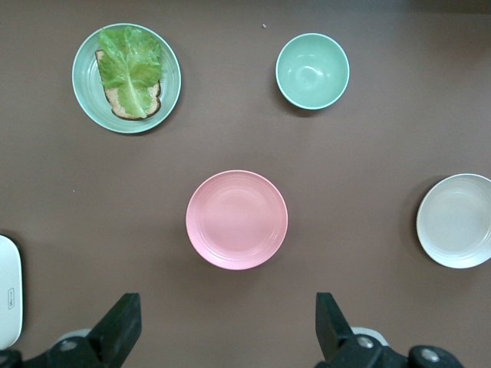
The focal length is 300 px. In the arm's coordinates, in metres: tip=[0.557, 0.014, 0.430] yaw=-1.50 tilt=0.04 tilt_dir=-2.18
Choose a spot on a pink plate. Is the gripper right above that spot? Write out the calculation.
Pink plate: pixel (237, 219)
Spot straight below the gripper: (235, 194)
Error right in the picture: about 0.001 m
Error up in the picture: about -0.052 m
Picture right, in the arm's axes = (cos(yaw), sin(yaw)) = (cos(-1.50), sin(-1.50)) = (0.071, -0.997)
Picture up, in the arm's axes = (-sin(yaw), cos(yaw)) = (0.997, 0.071)
Move = error right * picture right + error up * picture up = 0.001 * (0.071, -0.997) + (-0.052) * (0.997, 0.071) = (-0.052, -0.005) m
New position = tip + move = (0.557, 0.014) + (-0.052, -0.005) = (0.505, 0.009) m
Distance to move = sqrt((-0.052)^2 + (-0.005)^2) = 0.052 m
Lined up (within 0.02 m)? 0.052 >= 0.02, so no
